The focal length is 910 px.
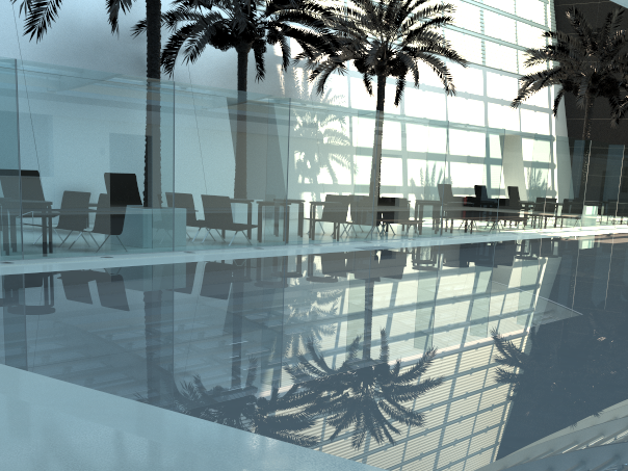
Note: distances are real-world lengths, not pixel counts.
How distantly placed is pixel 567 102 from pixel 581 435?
1576 inches

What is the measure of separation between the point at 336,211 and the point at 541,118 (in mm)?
25013

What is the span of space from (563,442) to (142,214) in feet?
34.3

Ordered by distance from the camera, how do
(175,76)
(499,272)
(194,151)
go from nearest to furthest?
1. (499,272)
2. (194,151)
3. (175,76)

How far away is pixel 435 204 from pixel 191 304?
1254 centimetres

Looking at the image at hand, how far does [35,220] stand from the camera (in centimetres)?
1294

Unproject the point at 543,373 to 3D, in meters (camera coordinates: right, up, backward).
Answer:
(1.74, -1.04, -6.81)

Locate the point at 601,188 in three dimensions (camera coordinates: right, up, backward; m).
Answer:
(9.09, 1.43, -29.32)

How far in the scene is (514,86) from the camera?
1548 inches

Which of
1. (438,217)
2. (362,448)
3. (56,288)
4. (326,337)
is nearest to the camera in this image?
(362,448)

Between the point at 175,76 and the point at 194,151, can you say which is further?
the point at 175,76

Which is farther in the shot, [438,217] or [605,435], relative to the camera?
[438,217]

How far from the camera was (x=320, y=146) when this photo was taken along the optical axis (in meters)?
17.9

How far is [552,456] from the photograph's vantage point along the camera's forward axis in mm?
4681

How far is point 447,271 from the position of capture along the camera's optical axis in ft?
46.5

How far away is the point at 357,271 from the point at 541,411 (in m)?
7.99

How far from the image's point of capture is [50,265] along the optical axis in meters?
12.5

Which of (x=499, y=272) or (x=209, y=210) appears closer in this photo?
(x=499, y=272)

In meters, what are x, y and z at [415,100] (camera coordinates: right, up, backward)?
(3.54, 4.61, -32.96)

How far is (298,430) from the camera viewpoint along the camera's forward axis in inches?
196

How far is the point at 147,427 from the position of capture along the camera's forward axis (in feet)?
15.9

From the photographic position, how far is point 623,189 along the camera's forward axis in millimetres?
30855

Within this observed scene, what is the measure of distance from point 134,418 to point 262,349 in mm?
2332
